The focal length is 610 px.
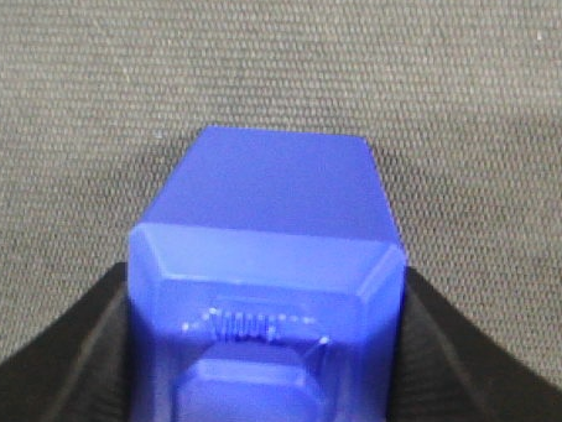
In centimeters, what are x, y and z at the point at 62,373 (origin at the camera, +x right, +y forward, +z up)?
(-2.9, 8.2, -2.1)

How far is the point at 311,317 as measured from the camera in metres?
0.104

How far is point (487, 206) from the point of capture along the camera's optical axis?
17.2 cm

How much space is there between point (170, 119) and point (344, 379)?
0.304ft

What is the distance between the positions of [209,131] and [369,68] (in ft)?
0.150

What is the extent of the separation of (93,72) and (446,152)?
10.0 cm

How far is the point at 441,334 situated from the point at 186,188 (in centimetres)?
5.4

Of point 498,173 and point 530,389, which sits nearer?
point 530,389

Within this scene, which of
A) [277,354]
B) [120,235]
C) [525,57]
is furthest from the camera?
[120,235]

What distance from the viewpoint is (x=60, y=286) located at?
190mm

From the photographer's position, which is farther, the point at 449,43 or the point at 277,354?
the point at 449,43

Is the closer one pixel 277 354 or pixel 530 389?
pixel 530 389

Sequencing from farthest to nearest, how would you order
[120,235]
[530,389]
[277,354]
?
[120,235], [277,354], [530,389]

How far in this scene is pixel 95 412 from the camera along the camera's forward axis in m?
0.074

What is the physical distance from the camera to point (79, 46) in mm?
165

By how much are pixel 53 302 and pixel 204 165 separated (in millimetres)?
89

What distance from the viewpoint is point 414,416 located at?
81 millimetres

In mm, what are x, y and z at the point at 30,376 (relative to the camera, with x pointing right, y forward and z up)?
(-32, 81, -21)

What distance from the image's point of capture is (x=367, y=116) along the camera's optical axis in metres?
0.166

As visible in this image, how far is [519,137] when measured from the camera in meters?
0.165

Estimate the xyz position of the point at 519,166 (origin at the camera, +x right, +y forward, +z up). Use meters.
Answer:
(0.064, 0.167, 0.012)

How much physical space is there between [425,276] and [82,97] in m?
0.109

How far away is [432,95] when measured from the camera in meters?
0.163
